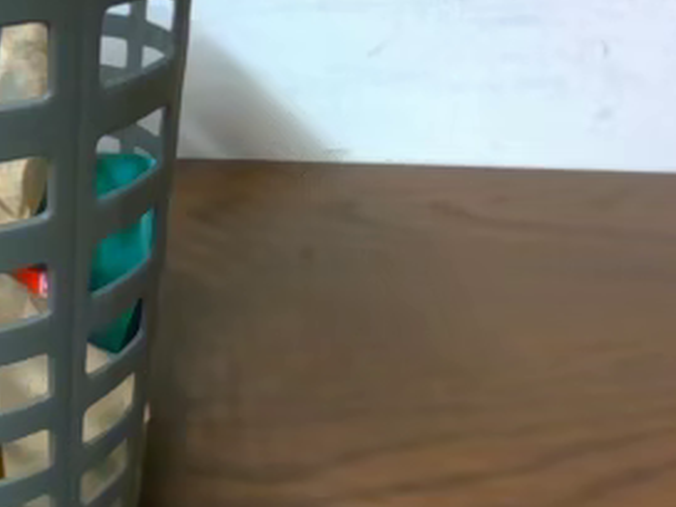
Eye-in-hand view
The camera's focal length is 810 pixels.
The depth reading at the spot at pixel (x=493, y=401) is forty-one centimetres.
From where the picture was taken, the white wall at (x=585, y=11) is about sixty-one centimetres away.
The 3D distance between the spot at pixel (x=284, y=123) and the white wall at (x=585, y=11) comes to twenty-two centimetres.
